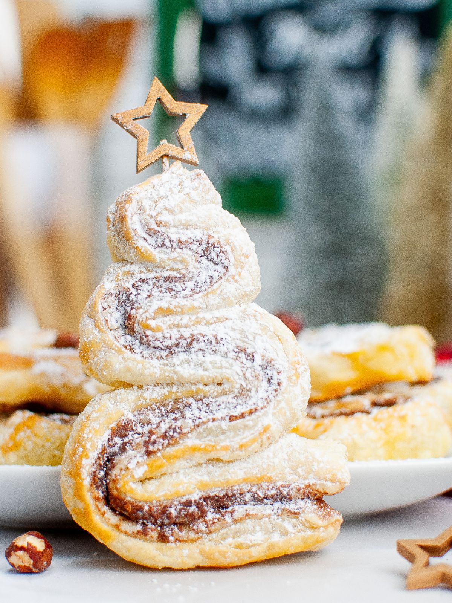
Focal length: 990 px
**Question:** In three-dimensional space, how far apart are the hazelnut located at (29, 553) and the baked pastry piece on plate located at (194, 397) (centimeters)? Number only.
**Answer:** 6.2

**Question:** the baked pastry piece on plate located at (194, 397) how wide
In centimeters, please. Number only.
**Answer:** 6.7

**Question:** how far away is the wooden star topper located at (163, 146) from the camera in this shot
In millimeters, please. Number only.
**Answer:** 298

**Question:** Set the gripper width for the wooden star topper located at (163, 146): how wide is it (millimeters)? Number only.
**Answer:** 25

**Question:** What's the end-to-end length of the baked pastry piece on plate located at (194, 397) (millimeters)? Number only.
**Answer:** 111

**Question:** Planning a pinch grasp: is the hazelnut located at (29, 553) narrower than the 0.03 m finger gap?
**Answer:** yes

